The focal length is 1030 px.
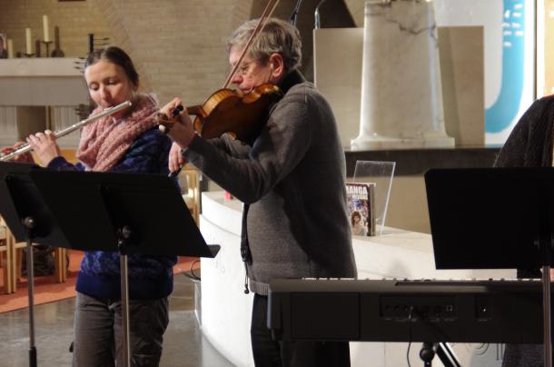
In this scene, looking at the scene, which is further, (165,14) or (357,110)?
(165,14)

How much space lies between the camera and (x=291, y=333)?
7.31 feet

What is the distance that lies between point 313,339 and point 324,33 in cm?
488

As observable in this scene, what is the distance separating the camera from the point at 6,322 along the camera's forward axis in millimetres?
6929

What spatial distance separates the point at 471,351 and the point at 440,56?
356 cm

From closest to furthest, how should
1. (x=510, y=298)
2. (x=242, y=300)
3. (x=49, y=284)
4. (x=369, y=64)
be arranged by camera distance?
(x=510, y=298), (x=242, y=300), (x=369, y=64), (x=49, y=284)

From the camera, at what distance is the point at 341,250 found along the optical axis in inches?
108

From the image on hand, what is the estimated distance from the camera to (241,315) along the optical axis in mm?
5041

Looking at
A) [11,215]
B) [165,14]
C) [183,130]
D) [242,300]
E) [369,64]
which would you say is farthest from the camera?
[165,14]

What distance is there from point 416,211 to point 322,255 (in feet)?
12.1

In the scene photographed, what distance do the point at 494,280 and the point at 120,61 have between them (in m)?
1.49

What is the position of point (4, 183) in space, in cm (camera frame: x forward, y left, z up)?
(291, 76, 0)

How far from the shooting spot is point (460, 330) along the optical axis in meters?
2.15

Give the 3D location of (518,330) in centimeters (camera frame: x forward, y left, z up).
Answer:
(215, -51, -31)

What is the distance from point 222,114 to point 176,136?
0.19 metres

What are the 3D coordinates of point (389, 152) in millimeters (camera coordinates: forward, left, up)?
(6305, -688, 192)

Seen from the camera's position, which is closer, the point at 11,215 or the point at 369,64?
the point at 11,215

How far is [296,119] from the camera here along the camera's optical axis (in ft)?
8.74

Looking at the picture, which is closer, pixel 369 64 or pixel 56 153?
pixel 56 153

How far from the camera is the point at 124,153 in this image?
3.19 m

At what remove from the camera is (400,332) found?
218cm

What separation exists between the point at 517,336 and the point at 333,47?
16.4ft

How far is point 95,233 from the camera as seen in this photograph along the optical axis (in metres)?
2.71
